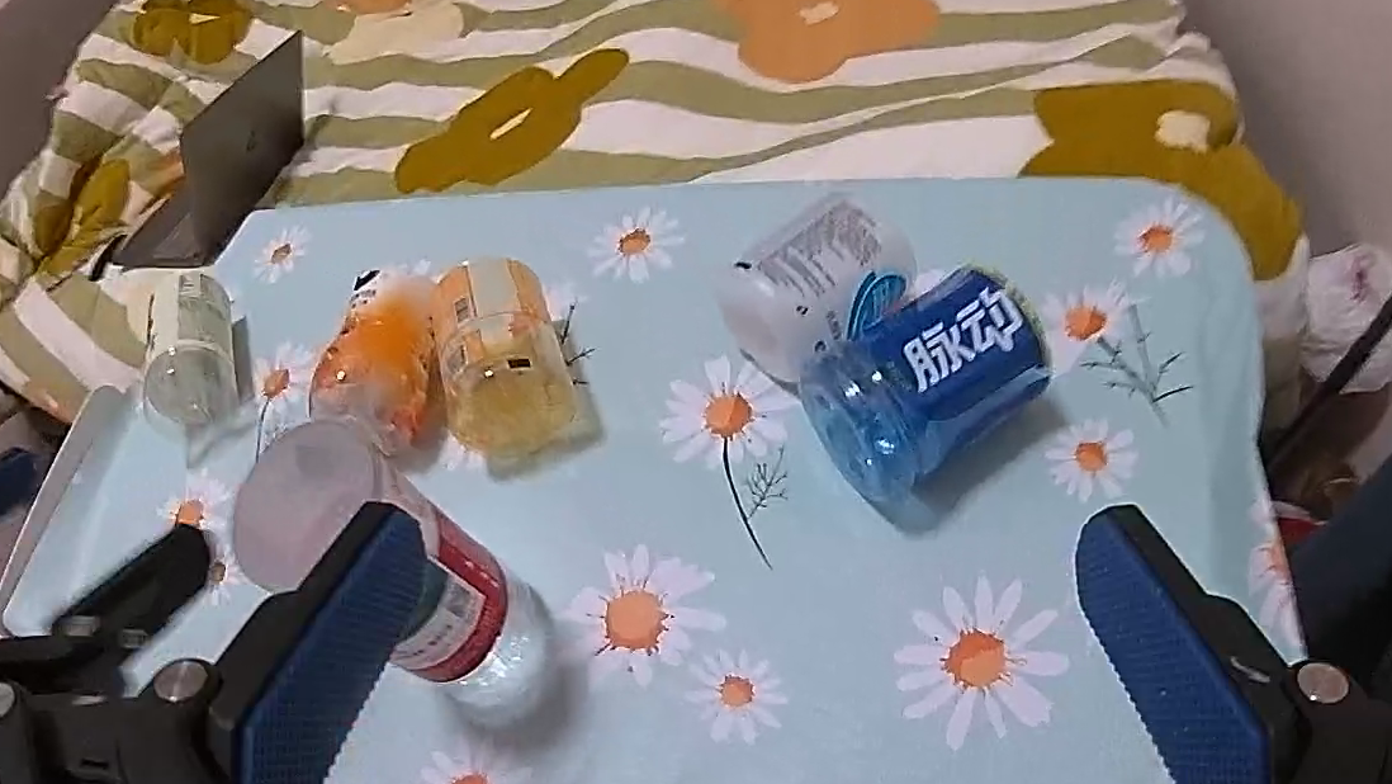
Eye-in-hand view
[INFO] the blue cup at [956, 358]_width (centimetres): 5.9
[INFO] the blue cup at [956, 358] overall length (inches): 3.8
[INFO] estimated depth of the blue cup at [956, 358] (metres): 0.282
